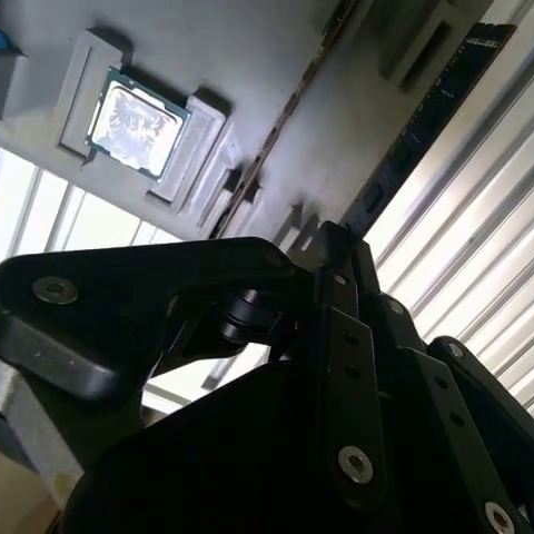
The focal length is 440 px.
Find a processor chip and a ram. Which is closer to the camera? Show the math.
Processor chip: pixel (137, 122), depth ≈ 19.1 cm
Ram: pixel (436, 122), depth ≈ 13.4 cm
Comparison: 13.4 < 19.1
Closer to the camera: ram
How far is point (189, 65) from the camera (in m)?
0.189
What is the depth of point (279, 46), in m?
0.187
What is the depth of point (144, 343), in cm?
7.2
